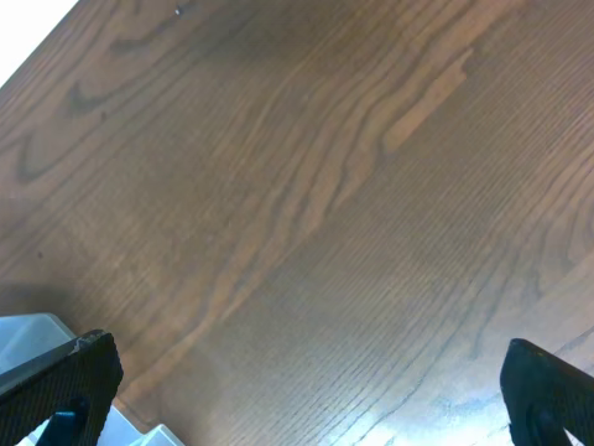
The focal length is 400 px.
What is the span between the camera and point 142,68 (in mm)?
406

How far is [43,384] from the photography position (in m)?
0.07

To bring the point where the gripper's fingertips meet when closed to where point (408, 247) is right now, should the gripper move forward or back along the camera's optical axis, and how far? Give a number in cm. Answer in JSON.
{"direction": "forward", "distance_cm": 26.3}

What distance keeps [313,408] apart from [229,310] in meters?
0.12

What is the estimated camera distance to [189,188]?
39.2 centimetres

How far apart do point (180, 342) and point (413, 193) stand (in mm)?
261

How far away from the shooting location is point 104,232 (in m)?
0.41

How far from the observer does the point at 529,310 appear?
0.34 meters

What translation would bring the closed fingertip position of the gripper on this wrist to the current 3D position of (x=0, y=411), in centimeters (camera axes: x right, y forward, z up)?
(-5.0, -2.9, 0.4)

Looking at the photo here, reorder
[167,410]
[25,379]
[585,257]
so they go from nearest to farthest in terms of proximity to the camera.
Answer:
1. [25,379]
2. [585,257]
3. [167,410]

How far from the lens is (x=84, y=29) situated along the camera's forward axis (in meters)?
0.42

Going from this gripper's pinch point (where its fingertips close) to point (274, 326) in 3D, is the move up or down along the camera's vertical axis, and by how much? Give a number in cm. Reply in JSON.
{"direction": "down", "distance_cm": 6.1}

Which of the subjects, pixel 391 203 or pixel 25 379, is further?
pixel 391 203

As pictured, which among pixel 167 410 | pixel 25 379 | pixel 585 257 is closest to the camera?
pixel 25 379

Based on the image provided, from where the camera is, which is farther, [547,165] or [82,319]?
[82,319]

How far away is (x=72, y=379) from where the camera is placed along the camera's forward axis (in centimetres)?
8.1

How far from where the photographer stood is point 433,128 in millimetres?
359

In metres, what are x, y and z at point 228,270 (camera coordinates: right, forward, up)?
(-0.065, 0.383, -0.045)

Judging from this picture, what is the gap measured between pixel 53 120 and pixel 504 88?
443 mm

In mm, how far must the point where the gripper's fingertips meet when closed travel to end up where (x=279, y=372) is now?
296

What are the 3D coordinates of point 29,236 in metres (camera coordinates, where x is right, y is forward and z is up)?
(-0.278, 0.418, -0.013)

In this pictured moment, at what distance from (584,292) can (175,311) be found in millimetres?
367

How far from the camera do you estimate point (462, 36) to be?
0.36m

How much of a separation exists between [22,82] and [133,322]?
28.1 centimetres

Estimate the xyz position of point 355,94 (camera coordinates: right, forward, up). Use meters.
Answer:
(0.055, 0.371, 0.119)

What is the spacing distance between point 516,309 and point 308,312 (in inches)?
7.13
